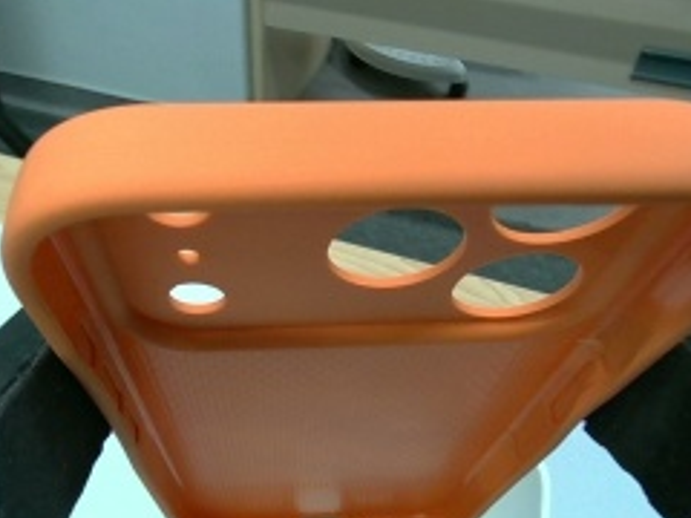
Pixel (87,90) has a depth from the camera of 1.64 metres.
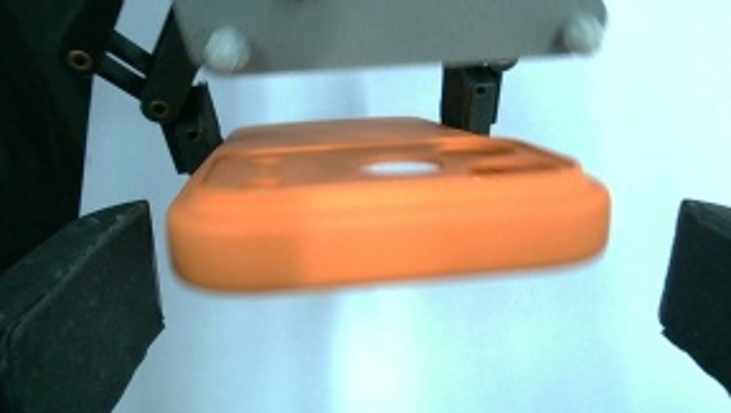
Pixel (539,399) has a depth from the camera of 0.26 metres.
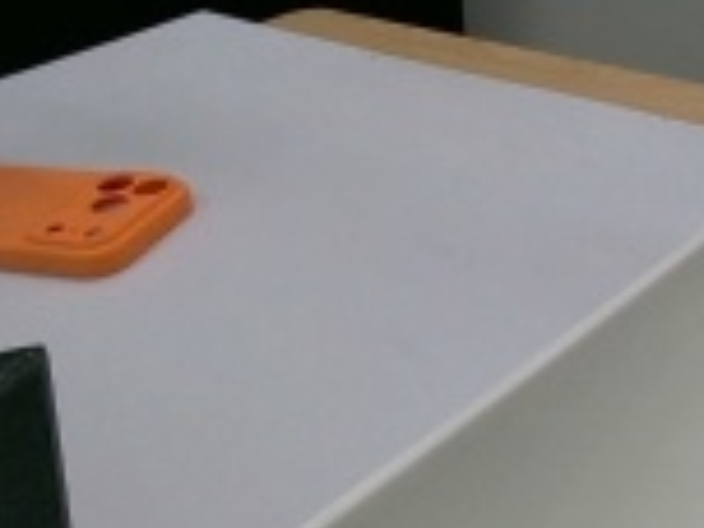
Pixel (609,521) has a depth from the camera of 0.20 metres.
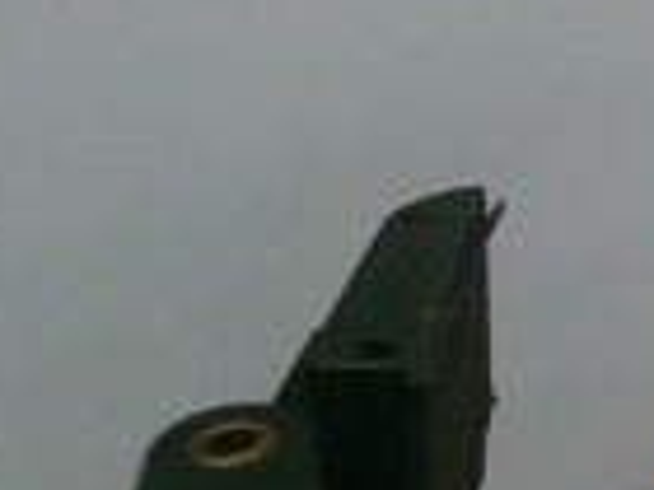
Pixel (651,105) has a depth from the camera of 0.21 metres.
